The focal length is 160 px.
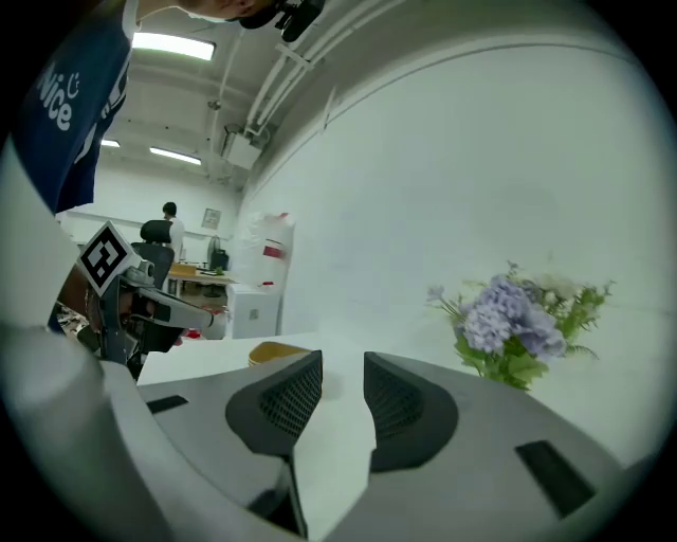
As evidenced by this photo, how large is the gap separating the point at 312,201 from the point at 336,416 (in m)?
0.984

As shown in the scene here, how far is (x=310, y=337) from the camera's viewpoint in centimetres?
62.5

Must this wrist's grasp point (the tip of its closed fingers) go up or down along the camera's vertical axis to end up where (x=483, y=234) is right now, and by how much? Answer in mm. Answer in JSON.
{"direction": "up", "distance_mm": 148}

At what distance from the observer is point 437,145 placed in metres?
0.395

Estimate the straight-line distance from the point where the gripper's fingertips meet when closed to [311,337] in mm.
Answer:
572

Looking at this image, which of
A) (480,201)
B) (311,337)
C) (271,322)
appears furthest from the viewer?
(271,322)

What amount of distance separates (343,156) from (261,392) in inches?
38.71

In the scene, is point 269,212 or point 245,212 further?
point 245,212

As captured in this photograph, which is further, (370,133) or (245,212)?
(245,212)

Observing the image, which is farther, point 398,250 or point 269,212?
point 269,212

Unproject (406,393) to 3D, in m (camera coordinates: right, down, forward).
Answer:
(0.031, 0.058, 0.063)

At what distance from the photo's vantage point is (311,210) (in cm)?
89.7

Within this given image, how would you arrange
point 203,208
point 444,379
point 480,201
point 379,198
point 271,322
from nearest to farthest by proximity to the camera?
point 444,379
point 480,201
point 379,198
point 271,322
point 203,208

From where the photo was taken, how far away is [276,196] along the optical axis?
1472mm

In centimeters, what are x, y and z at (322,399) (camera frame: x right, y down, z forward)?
(-4.2, 27.7, 29.5)

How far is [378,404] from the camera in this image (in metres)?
0.084

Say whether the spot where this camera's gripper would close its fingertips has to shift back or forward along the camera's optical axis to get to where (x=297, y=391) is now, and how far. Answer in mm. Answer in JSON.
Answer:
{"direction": "back", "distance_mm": 31}

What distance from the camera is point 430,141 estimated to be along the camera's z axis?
414mm

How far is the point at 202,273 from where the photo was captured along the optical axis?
167.7cm

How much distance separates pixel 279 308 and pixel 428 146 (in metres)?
1.151

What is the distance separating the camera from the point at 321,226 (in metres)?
0.795

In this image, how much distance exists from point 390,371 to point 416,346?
394mm

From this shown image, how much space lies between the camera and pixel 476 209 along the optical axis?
0.318m

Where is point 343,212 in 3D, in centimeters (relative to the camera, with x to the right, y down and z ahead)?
(0.8, -27.4, 68.6)

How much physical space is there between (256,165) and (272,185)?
2.435 m

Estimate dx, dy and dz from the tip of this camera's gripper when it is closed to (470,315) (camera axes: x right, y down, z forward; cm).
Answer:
(13.6, -1.1, 2.5)

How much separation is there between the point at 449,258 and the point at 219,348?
68.5 centimetres
